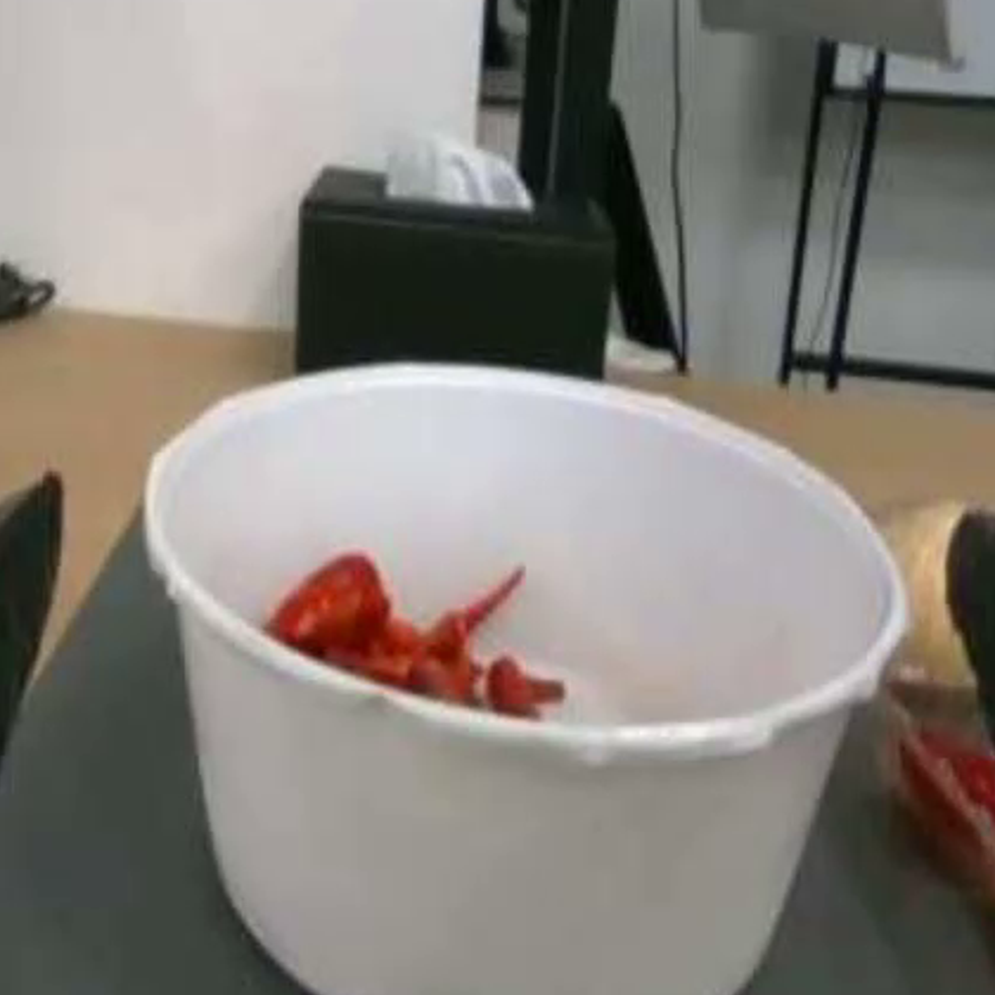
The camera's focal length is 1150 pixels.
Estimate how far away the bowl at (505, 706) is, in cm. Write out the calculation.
Physical size ~ 18.2 cm
Edges: (149, 554), (806, 836)
Apparent size = sqrt((806 - 149)**2 + (836 - 554)**2) = 715 px
Depth = focal length * physical size / apparent size = 1150 * 18.2 / 715 = 29.3 cm
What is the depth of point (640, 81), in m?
2.856
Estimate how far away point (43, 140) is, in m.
0.821
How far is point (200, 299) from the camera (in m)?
0.846
